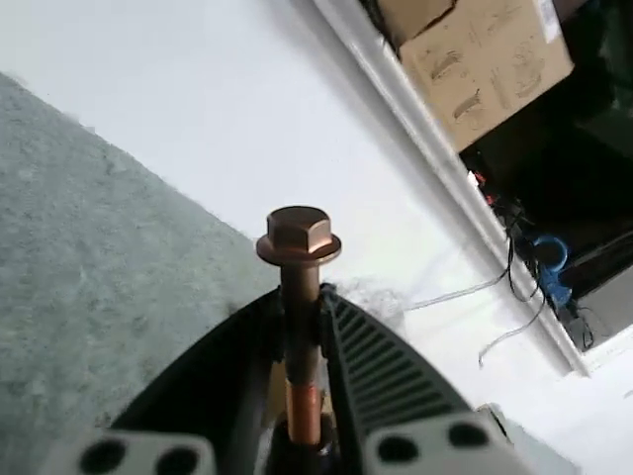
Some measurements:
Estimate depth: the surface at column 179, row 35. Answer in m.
Somewhere near 0.419 m.
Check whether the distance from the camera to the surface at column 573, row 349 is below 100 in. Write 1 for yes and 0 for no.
1
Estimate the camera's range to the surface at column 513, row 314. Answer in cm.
Close to 97.3 cm.
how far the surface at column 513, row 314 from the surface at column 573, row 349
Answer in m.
I get 0.214 m.
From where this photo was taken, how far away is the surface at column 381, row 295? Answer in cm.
Roughly 79.6 cm from the viewpoint.
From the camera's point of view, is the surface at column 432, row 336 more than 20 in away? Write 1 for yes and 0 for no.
1
